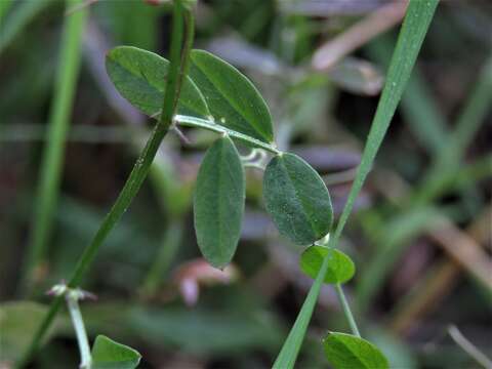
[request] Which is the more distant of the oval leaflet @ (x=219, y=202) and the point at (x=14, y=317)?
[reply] the point at (x=14, y=317)
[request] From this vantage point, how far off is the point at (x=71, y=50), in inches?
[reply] approximately 7.8 inches
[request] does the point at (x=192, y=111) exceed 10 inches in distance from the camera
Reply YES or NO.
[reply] NO
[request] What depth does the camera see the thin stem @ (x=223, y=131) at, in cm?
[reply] approximately 13.3 centimeters
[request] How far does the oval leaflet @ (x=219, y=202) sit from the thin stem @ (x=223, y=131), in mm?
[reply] approximately 8 millimeters
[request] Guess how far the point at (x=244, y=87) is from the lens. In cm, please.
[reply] approximately 13.3 centimeters
